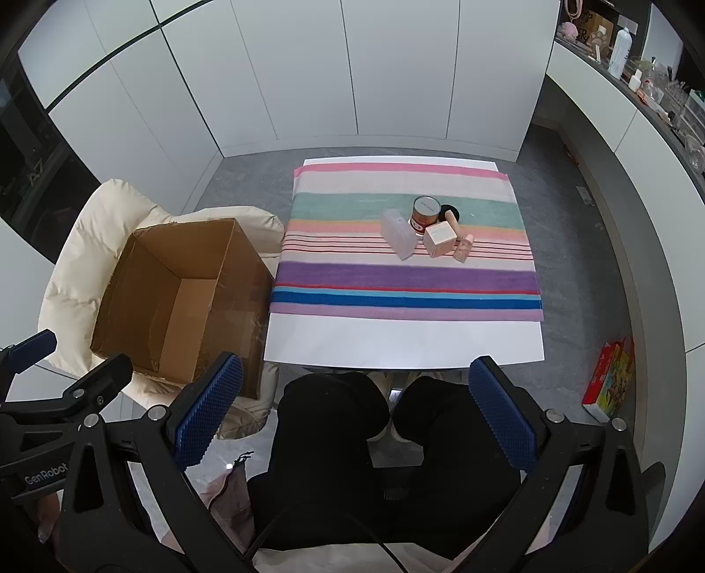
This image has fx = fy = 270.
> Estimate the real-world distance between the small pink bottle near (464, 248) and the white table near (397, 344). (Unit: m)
Around 0.242 m
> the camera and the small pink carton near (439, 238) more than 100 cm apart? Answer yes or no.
No
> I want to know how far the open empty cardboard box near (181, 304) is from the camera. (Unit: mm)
Around 590 mm
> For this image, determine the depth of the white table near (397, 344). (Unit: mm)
Around 472 mm
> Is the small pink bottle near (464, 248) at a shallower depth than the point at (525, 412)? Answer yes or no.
No
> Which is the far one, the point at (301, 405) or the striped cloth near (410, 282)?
The striped cloth near (410, 282)
